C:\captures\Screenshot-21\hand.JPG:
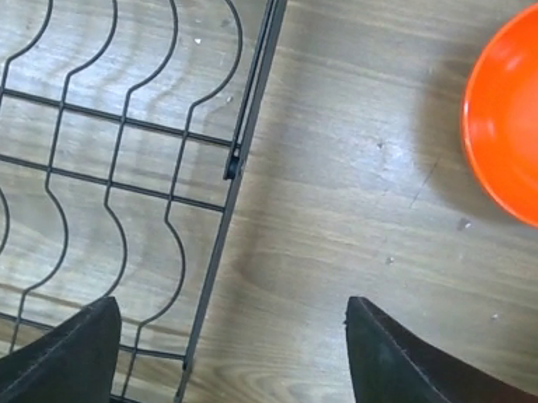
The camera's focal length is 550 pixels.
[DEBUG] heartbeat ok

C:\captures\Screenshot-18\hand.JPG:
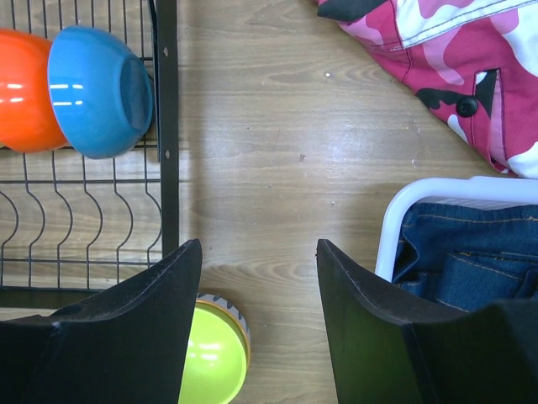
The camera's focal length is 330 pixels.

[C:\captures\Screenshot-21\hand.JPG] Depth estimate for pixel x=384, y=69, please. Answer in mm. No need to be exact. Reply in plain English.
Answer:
That's 319 mm.
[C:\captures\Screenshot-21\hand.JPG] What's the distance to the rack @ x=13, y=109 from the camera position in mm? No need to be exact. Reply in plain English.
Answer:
I'd say 329 mm.
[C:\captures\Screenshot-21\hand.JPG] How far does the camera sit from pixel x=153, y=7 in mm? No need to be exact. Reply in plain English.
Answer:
Approximately 322 mm.
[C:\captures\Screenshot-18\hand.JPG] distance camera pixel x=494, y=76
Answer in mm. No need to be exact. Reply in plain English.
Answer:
I'd estimate 286 mm.
